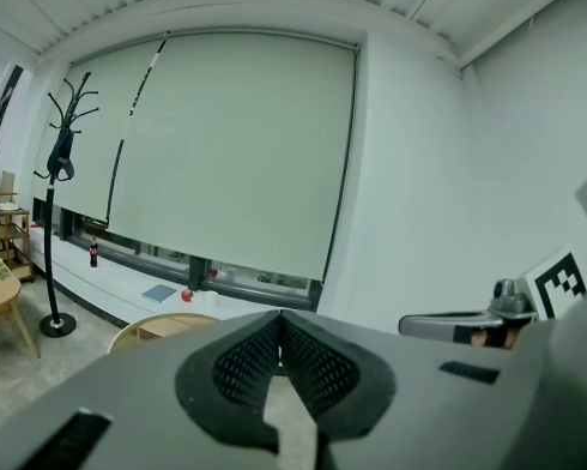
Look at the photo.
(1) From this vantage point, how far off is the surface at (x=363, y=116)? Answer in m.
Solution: 0.983 m.
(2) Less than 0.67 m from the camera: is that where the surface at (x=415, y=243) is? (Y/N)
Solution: N.
